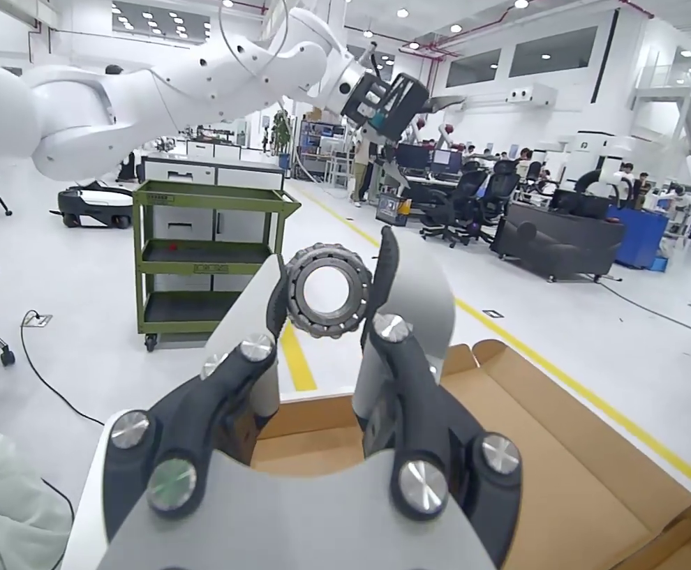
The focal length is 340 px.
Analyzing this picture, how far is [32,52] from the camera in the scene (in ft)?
16.842

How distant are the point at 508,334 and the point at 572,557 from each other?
80.81 inches

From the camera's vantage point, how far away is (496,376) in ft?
1.911

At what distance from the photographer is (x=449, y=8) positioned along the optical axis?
541.0 centimetres

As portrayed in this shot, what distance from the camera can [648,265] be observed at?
4.348m

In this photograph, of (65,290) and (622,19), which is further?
(622,19)

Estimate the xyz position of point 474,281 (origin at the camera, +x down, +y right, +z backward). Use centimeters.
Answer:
(-3.1, 113.4, -310.3)

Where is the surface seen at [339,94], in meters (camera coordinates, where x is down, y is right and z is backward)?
(-0.239, -0.009, -0.401)

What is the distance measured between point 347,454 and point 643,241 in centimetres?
521.3

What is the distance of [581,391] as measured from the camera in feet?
5.952

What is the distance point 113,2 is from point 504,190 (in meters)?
7.733

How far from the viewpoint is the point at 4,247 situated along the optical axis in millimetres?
2212

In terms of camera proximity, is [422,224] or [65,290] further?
[422,224]

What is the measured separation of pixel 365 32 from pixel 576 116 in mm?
4138

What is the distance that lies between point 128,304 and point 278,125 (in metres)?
4.974

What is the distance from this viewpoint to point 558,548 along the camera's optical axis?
372 mm

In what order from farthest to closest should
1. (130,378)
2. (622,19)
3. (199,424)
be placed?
(622,19) → (130,378) → (199,424)

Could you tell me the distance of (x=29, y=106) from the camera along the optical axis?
11.13 inches

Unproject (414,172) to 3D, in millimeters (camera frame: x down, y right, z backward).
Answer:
(-1577, 934, -4693)

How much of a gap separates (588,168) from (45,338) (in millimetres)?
4644

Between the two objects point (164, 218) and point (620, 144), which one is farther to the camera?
point (620, 144)

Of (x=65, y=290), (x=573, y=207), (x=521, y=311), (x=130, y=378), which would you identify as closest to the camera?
(x=130, y=378)

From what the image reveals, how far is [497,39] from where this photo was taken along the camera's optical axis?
19.522 ft
